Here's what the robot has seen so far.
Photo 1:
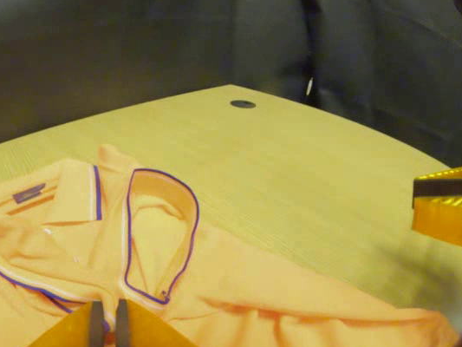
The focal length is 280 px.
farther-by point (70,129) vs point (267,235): 0.183 metres
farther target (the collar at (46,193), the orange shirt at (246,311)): the collar
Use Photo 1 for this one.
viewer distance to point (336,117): 0.639 metres
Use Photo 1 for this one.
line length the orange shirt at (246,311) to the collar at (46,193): 0.262 metres
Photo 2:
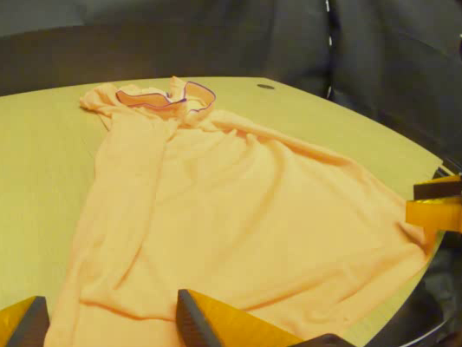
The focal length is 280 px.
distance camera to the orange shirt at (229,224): 0.250 metres
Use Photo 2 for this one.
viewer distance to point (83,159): 0.317 metres
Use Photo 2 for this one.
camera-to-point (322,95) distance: 1.255 metres
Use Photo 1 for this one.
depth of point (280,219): 0.294 metres
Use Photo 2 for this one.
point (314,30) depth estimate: 1.046 metres
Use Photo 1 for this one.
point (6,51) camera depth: 0.321 metres
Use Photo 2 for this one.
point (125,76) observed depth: 0.768 metres
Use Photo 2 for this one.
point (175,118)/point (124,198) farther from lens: point (175,118)
